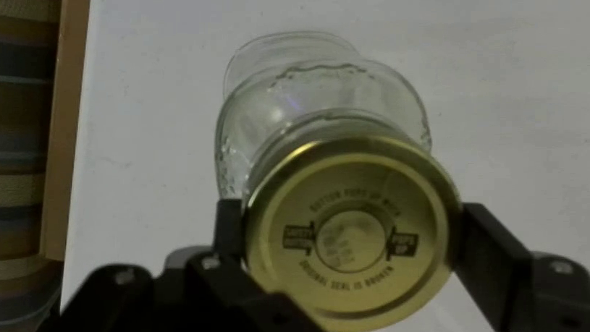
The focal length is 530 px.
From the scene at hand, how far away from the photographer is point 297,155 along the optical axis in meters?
0.145

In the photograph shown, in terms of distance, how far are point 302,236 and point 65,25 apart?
0.851 ft

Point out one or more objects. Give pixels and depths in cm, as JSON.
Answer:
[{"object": "round cap", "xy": [350, 294], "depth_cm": 15.9}, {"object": "bottle", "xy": [325, 87], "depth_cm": 17.3}]

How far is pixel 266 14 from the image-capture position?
0.308 m

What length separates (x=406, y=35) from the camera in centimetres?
32.1

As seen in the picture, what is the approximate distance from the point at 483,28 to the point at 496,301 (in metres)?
0.223

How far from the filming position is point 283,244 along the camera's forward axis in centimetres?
15.2

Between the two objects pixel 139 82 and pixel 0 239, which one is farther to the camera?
pixel 0 239

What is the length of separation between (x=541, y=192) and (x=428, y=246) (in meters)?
0.240

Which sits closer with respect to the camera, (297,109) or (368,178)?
(368,178)

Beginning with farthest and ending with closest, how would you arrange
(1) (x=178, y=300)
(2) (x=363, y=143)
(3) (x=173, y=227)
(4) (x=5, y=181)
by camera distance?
(4) (x=5, y=181)
(3) (x=173, y=227)
(2) (x=363, y=143)
(1) (x=178, y=300)

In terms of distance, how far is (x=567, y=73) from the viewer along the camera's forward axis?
33.6 centimetres

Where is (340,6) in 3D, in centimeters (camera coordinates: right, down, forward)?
(2.6, -9.2, 31.1)

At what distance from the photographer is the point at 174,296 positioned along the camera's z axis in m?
0.114

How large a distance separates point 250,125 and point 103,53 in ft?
0.556

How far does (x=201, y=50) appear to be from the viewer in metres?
0.312

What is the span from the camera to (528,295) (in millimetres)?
126

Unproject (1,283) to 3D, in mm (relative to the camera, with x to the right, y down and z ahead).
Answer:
(-231, 92, 403)
